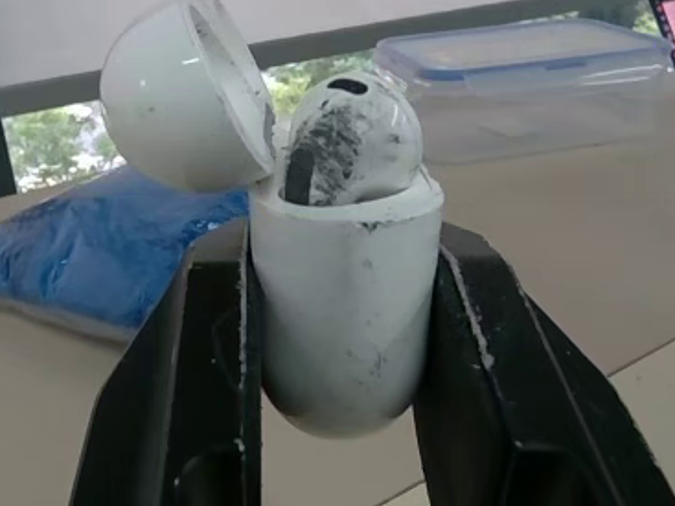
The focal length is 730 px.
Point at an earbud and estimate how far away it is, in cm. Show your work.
Position in the image: (354, 153)
Edges: (352, 72), (352, 203)
Apparent size = 203 - 72 = 131 px
True size: about 1.3 cm
Depth = focal length * true size / apparent size = 730 * 1.3 / 131 = 7.2 cm
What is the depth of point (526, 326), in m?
0.069
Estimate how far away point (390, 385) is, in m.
0.075
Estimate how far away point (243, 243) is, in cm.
8.2
